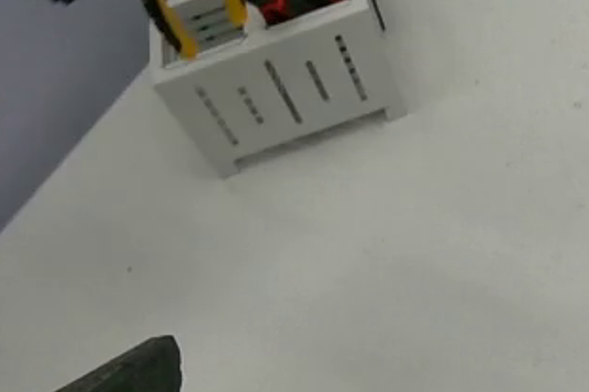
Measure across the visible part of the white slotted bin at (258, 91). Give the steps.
Actual size ≈ 18.7 cm
Opposite edges: (161, 97), (377, 23)
Apparent size = √((377 - 161)² + (97 - 23)²) = 228 px
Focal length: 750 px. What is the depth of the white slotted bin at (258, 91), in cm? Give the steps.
Depth = focal length · actual size / apparent size = 750 · 18.7 / 228 = 61.5 cm
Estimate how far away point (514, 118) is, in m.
0.662
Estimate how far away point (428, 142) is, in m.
0.670
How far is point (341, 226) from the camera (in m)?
0.645
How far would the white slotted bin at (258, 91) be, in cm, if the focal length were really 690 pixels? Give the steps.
Depth = focal length · actual size / apparent size = 690 · 18.7 / 228 = 56.6 cm
